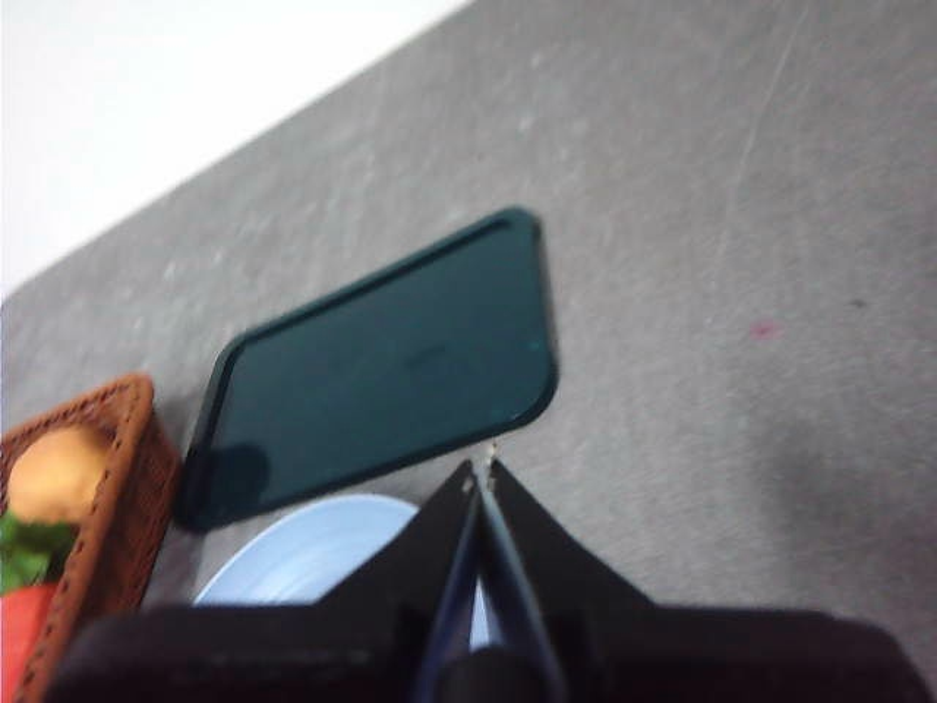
Sideways, where's the black tray at 379,368 compared to the fingertips? Roughly is fine. Tell me briefly.
=> From here, 0.06 m left.
